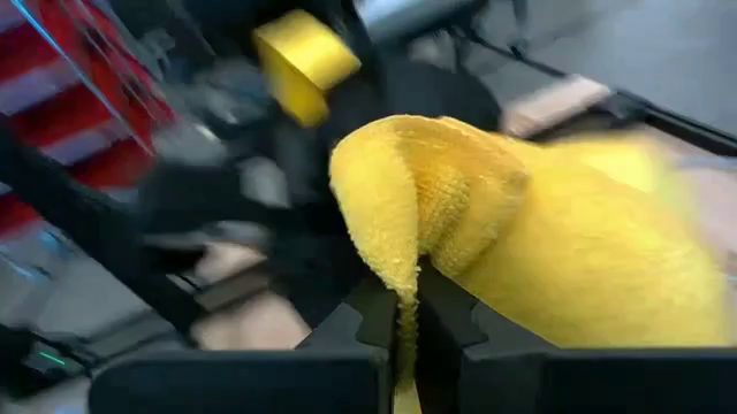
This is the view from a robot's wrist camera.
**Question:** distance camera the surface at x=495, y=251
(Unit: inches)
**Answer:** 3.9in.

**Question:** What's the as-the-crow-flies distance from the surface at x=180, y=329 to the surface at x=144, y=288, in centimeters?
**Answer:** 7.7cm.

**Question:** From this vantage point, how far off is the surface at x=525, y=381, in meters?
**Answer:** 0.041m.

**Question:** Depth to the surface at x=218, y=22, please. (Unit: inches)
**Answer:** 6.5in.

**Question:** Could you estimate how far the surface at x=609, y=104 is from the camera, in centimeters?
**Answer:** 60.0cm.

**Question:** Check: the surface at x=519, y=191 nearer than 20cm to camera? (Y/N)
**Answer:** Y.

